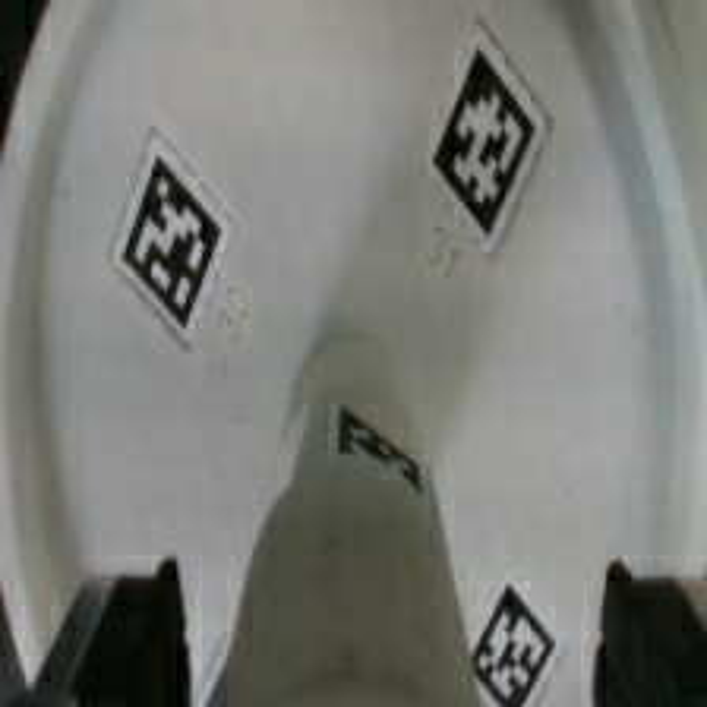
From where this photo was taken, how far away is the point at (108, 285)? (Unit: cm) 14.3 cm, roughly.
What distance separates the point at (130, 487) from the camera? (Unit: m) 0.152 m from the camera.
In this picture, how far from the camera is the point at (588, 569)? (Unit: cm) Roughly 15.7 cm.
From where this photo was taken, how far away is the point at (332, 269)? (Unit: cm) That's 14.3 cm.
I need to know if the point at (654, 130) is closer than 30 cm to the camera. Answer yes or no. yes
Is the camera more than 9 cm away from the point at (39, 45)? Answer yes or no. yes
